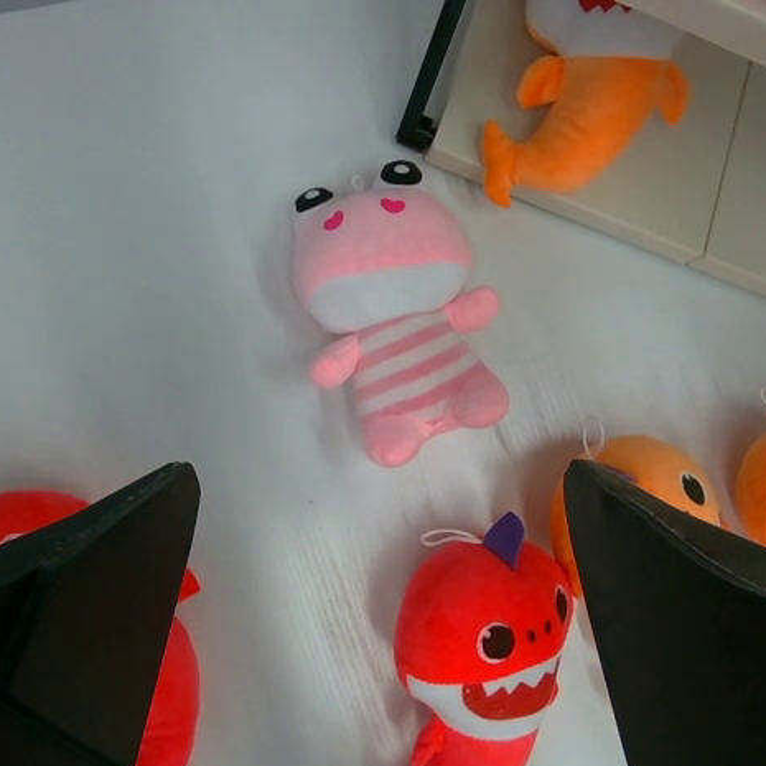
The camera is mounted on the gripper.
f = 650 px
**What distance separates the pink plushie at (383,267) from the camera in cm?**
40.0 cm

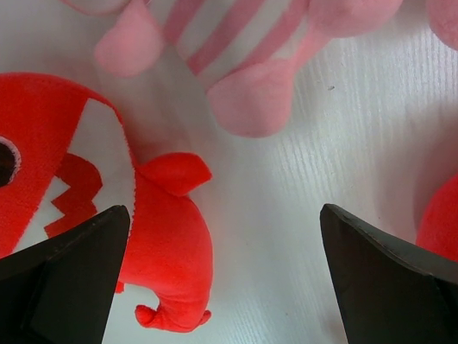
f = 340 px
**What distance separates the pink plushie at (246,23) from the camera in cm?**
14.1 cm

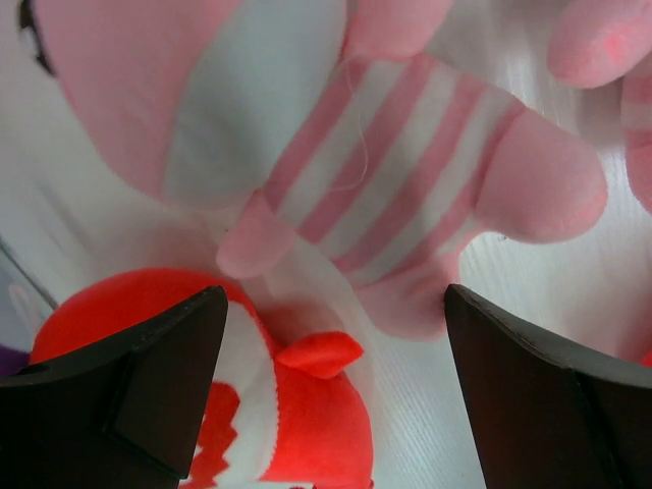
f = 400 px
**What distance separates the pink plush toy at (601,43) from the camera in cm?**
10.6 cm

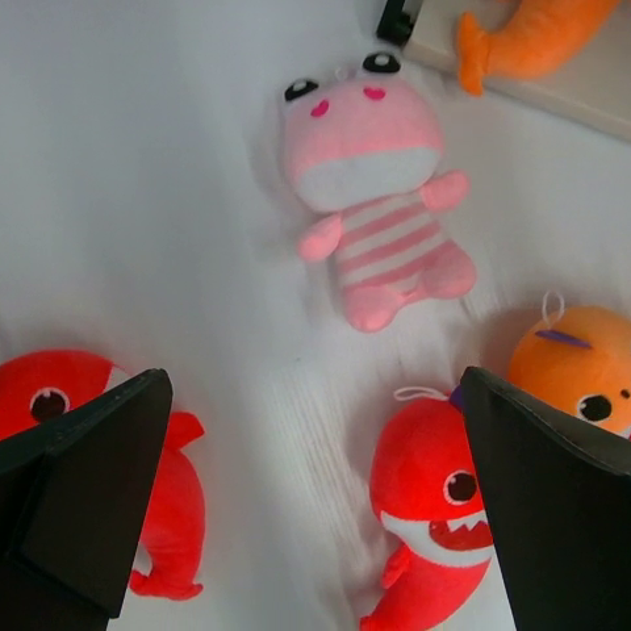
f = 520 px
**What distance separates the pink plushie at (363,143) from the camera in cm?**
34.8 cm

